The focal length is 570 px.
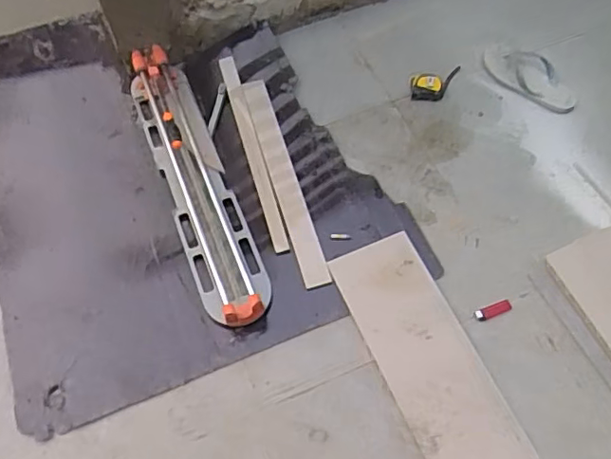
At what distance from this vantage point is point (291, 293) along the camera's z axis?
47.32 inches

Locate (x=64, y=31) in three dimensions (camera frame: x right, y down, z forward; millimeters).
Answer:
(-646, -531, 1542)

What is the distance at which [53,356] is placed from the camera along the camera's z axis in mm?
1154

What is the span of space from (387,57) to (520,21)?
0.362 metres

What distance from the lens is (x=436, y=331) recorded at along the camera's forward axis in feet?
3.856

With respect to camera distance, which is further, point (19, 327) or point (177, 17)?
point (177, 17)

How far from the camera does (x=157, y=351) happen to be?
1.156 metres

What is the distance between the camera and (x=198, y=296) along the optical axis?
1.207 metres

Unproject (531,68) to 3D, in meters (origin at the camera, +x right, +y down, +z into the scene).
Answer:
(0.590, -0.419, 1.497)

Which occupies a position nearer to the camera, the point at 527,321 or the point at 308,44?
the point at 527,321

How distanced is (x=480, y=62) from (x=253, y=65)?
65.5 cm

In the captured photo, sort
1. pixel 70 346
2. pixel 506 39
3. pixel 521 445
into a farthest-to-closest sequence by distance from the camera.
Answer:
1. pixel 506 39
2. pixel 70 346
3. pixel 521 445

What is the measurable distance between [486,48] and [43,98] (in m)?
1.164

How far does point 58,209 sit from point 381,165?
2.493 ft

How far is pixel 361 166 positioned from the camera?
1.374 meters

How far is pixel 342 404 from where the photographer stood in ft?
3.625

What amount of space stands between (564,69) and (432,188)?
0.523 m

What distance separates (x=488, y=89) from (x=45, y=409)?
4.128 feet

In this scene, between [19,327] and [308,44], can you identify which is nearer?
[19,327]

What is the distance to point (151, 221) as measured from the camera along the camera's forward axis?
1.292m

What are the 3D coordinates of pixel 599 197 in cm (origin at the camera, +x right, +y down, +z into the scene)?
(69.3, -7.5, 135.5)

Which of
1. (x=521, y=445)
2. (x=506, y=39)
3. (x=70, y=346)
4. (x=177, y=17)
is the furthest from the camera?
(x=506, y=39)

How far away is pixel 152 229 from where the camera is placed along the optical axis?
4.218 ft
